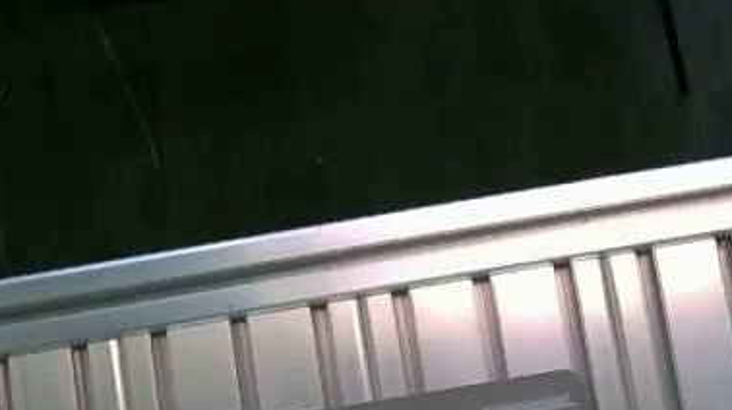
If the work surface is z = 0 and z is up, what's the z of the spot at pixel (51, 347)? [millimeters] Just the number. 0
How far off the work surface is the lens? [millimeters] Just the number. 366
